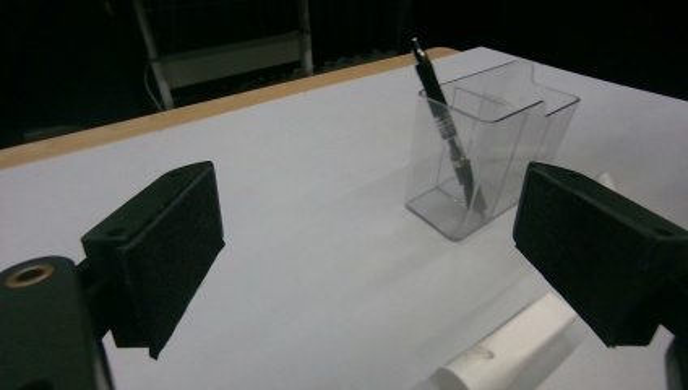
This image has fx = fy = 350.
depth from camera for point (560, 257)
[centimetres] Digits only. 7.6
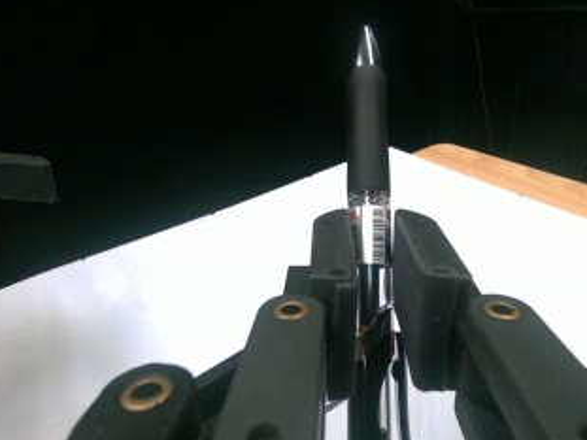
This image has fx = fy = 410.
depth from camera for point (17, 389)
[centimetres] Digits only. 27.8
